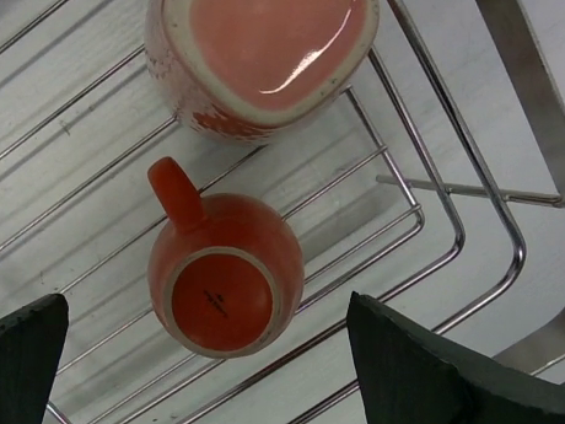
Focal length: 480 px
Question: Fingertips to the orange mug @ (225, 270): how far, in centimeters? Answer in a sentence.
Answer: The orange mug @ (225, 270) lies roughly 2 centimeters from the fingertips.

